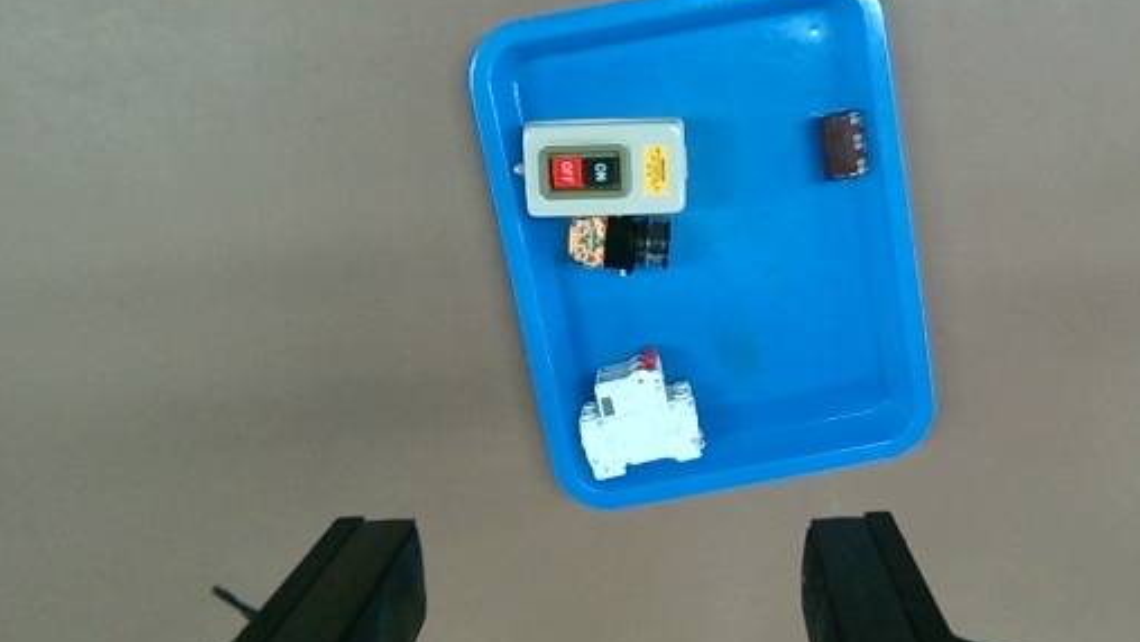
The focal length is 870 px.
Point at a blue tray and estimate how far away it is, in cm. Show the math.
Pixel: (784, 308)
Edge pixels: (512, 274), (907, 202)
Size in the image = √((907 − 512)² + (274 − 202)²) = 402 px
Actual size ≈ 26.0 cm
Depth = focal length × actual size / size in the image = 870 × 26.0 / 402 = 56.3 cm
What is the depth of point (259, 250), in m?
0.588
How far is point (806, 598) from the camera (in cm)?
18.3
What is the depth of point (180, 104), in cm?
56.9
